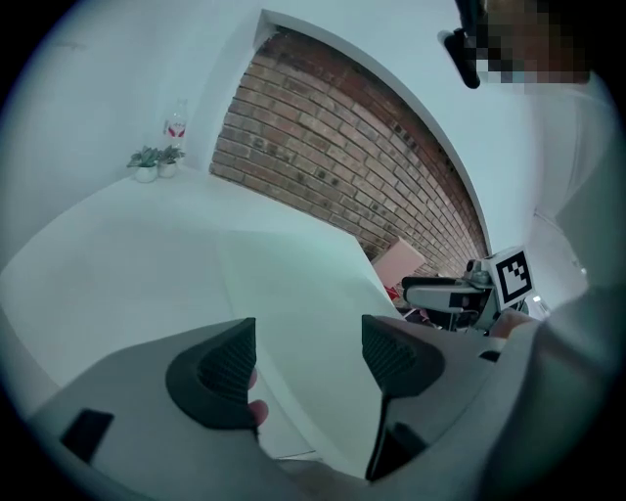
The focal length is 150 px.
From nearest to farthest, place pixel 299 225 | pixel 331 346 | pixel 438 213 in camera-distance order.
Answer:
pixel 331 346
pixel 299 225
pixel 438 213

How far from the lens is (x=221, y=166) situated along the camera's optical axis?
57.5 centimetres

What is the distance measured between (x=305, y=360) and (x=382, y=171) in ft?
2.797

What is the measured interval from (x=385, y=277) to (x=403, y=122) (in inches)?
35.89

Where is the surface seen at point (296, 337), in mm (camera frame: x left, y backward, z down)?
(22, -196, 129)

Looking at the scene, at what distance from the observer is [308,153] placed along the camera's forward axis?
60.3 cm

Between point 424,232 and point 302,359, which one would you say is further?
point 424,232

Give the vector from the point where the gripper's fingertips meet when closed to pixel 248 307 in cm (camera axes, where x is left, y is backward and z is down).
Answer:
(9.8, -8.4, 3.1)

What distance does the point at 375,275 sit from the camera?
468 mm

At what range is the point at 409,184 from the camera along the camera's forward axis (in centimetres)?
74.5

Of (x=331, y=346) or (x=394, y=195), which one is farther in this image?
(x=394, y=195)

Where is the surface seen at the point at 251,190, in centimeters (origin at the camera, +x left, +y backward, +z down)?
(29.4, -66.5, -28.4)

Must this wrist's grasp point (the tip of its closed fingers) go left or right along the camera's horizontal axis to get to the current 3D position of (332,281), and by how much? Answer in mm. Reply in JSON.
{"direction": "right", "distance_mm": 38}

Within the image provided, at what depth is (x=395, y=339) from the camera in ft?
0.168

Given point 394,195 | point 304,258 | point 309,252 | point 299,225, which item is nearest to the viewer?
point 304,258

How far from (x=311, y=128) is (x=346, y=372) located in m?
0.796

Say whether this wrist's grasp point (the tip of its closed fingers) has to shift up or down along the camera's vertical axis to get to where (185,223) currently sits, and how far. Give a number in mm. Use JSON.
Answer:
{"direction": "up", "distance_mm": 101}

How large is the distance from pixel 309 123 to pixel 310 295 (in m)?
0.676

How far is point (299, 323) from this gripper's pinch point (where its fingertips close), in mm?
126

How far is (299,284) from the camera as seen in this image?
0.279 metres

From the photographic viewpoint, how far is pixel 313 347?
194mm

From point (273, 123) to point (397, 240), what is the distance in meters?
0.855

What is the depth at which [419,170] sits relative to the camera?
2.287 feet

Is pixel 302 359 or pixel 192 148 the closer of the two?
pixel 302 359

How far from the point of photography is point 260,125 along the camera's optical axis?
1.652 feet

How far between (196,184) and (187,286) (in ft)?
1.102

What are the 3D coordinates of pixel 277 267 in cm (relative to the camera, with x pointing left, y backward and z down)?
(6.8, -28.3, 3.7)
